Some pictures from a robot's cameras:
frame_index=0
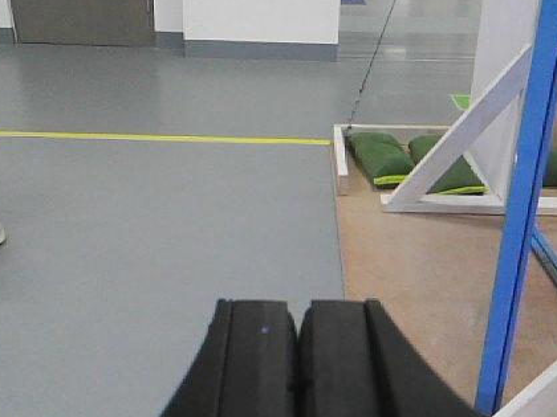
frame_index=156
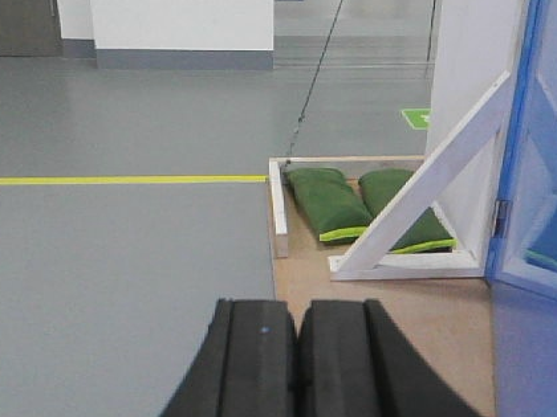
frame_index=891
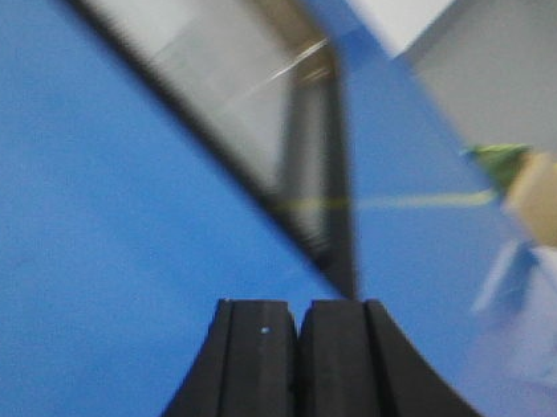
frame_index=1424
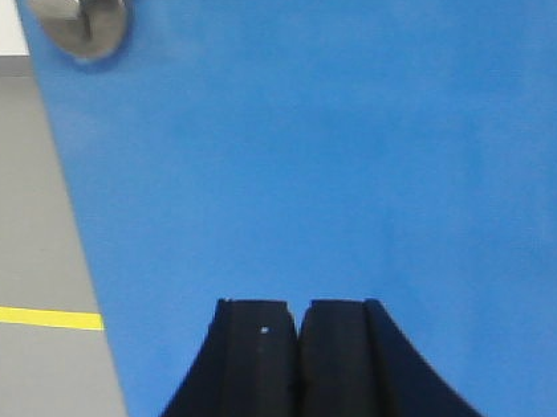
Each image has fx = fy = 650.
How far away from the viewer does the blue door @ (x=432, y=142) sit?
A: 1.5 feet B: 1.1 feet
B
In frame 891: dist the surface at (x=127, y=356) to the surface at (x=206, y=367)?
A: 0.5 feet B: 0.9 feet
A
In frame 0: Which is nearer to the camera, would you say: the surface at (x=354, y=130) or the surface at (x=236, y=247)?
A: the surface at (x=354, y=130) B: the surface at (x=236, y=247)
B
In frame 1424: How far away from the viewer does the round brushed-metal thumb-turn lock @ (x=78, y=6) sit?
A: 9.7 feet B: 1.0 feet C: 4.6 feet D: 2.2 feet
B
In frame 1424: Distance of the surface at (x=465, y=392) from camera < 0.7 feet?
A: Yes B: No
B
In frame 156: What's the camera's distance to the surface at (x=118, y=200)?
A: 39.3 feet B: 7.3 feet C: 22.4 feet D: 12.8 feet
B
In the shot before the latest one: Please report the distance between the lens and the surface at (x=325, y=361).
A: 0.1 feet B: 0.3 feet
B
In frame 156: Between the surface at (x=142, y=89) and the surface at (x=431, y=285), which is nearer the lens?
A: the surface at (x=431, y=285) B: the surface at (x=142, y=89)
A
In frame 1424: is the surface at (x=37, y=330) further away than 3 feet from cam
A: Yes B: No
A
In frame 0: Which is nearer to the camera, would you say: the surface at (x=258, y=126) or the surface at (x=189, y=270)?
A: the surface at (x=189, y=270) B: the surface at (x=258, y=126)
A
